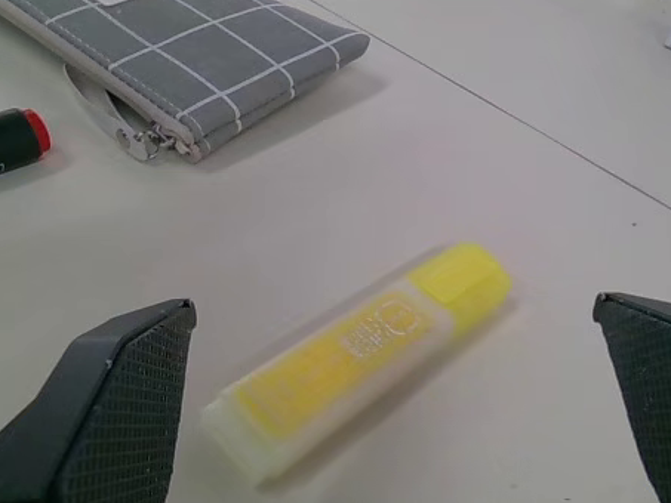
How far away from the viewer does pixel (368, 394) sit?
About 16.3 centimeters.
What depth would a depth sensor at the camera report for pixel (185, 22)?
About 29.5 centimeters.
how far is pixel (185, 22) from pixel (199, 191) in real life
About 10.5 centimeters.
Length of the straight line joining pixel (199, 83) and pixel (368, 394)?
About 15.9 centimeters.
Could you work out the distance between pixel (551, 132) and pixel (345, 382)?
About 23.5 centimeters.
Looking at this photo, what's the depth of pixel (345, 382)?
About 16.1 centimeters.
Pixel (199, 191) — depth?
About 24.2 centimeters.
